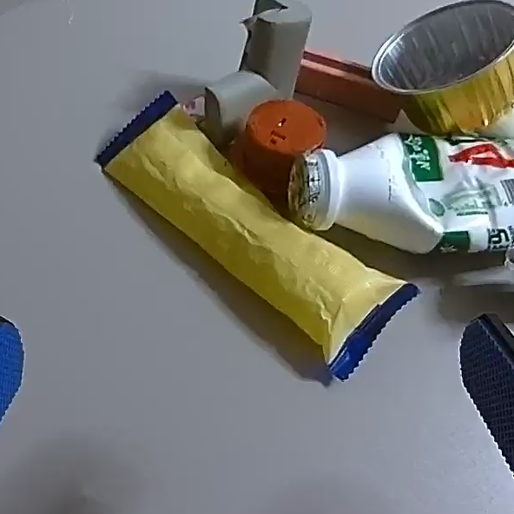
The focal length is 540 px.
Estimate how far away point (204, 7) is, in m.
0.356
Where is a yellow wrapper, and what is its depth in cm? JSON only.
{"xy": [161, 158], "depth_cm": 23.3}
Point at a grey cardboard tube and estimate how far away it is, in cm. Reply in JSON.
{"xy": [277, 29], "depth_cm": 24.9}
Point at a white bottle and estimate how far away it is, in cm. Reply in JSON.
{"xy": [417, 193], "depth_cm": 21.4}
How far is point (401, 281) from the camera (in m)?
0.200
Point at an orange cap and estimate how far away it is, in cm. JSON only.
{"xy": [282, 130], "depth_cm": 22.9}
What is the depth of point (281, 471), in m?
0.163
